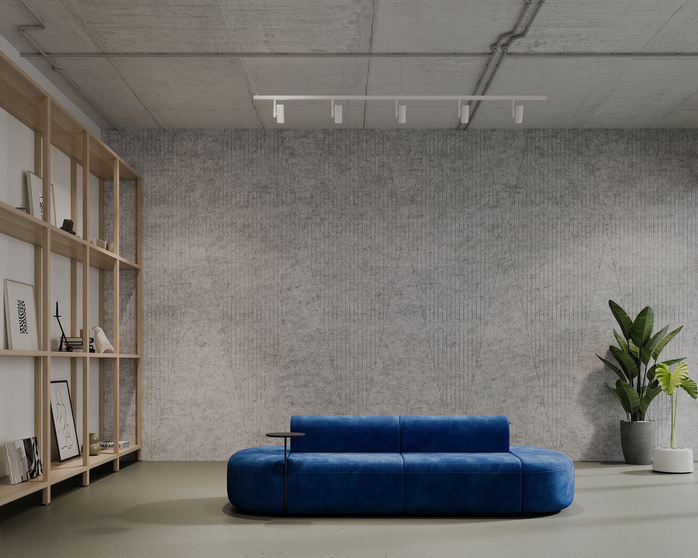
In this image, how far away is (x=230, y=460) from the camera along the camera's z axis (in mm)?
4980

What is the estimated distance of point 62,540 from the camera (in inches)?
164

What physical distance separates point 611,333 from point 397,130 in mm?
3295

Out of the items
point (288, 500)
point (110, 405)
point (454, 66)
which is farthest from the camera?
point (110, 405)

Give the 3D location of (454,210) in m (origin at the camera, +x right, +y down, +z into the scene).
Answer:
(1.18, -0.77, 7.65)

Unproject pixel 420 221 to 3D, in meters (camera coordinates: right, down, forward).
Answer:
(0.80, -0.64, 7.62)

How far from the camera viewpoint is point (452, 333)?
7.51 m

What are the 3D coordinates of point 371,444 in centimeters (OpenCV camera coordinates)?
(18, 132, 540)

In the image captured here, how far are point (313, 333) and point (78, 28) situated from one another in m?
3.79

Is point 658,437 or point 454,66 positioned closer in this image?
point 454,66

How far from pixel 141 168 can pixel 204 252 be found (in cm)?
120

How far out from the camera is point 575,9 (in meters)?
5.00

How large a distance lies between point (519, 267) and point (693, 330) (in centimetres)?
204

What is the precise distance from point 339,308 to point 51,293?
2942mm

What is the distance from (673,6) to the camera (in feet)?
16.1

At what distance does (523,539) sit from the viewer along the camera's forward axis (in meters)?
4.21

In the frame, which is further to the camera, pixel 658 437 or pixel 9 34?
pixel 658 437

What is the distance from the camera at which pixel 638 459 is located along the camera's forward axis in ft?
23.3

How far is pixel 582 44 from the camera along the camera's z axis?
5.58 metres

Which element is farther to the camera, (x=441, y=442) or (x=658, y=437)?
(x=658, y=437)

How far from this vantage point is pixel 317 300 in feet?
24.7

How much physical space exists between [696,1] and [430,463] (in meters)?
3.80

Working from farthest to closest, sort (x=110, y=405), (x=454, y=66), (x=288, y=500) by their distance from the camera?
1. (x=110, y=405)
2. (x=454, y=66)
3. (x=288, y=500)
